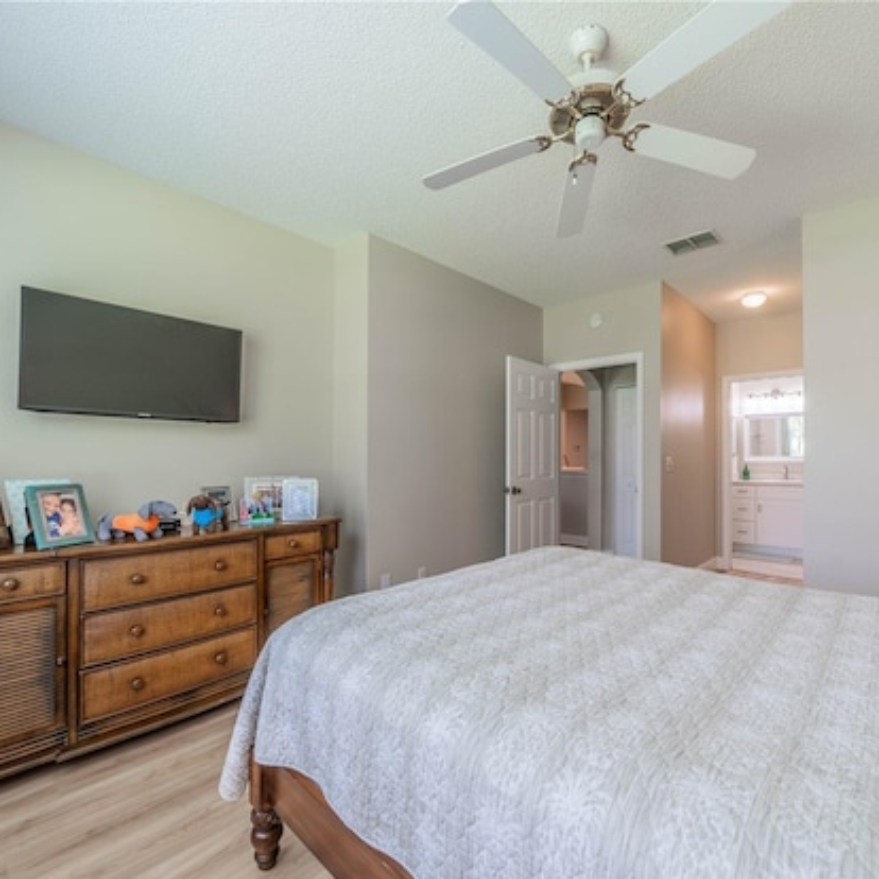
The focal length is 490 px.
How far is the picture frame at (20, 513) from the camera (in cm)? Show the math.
Opposite edges: (64, 478), (14, 544)
Real size ≈ 34.1 cm
Apparent size = √((64 − 14)² + (544 − 478)²) = 83 px
Depth = focal length × real size / apparent size = 490 × 34.1 / 83 = 201.3 cm
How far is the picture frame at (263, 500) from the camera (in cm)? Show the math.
Opposite edges: (278, 475), (278, 520)
Real size ≈ 25.7 cm
Apparent size = 520 − 475 = 45 px
Depth = focal length × real size / apparent size = 490 × 25.7 / 45 = 279.8 cm
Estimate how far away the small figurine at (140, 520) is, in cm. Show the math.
Opposite edges: (97, 533), (177, 513)
Real size ≈ 36.5 cm
Apparent size = √((177 − 97)² + (533 − 513)²) = 82 px
Depth = focal length × real size / apparent size = 490 × 36.5 / 82 = 218.1 cm
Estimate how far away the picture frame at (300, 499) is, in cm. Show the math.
Opposite edges: (298, 477), (298, 521)
Real size ≈ 26.1 cm
Apparent size = 521 − 477 = 44 px
Depth = focal length × real size / apparent size = 490 × 26.1 / 44 = 290.7 cm
